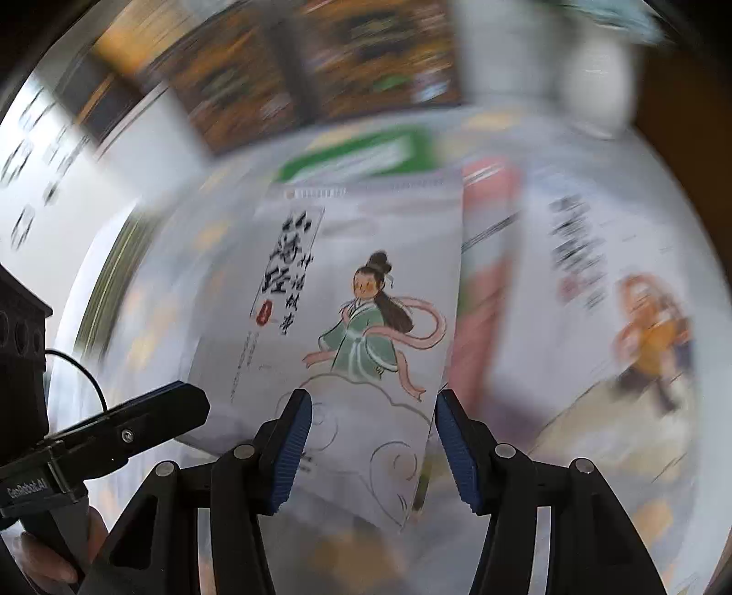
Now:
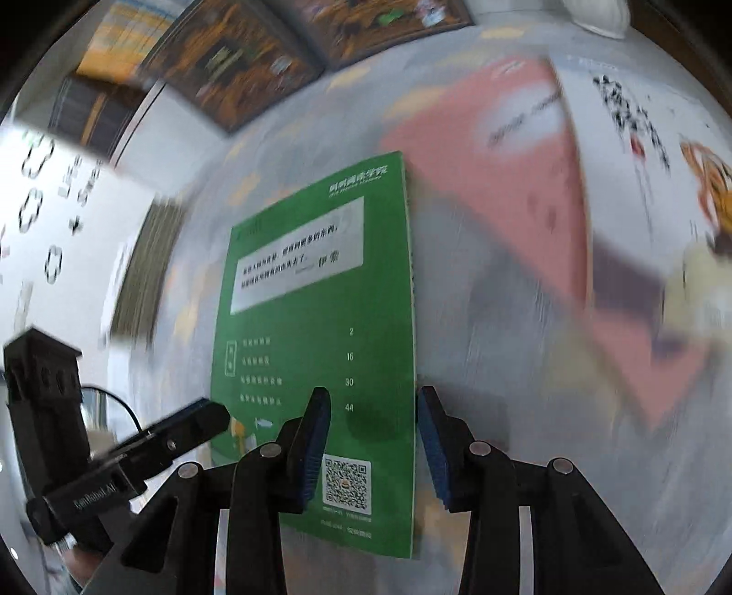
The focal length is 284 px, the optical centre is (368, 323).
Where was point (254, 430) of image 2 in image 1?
hidden
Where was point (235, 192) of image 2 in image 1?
[206, 230]
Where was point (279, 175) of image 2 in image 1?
[251, 229]
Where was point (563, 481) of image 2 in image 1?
on the gripper
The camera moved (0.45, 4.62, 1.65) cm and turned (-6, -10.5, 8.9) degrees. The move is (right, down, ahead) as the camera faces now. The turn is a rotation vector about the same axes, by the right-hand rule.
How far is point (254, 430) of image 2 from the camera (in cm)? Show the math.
In image 1: hidden, so can't triangulate
Estimated depth ≈ 18.8 cm
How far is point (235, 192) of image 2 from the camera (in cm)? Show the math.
In image 1: (206, 230)
Lens distortion: too large to triangulate
Estimated depth ≈ 30.1 cm
